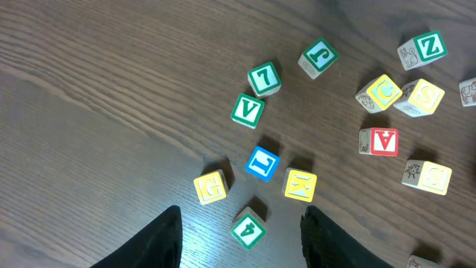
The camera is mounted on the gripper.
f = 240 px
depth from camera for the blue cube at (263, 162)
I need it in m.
Roughly 0.264 m from the viewpoint.
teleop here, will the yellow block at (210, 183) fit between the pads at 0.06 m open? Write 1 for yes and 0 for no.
1
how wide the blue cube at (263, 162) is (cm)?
Close to 2.9 cm.
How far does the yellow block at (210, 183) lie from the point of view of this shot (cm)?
The yellow block at (210, 183) sits about 26.6 cm away.
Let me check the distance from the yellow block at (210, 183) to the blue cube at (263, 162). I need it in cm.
roughly 6.2 cm
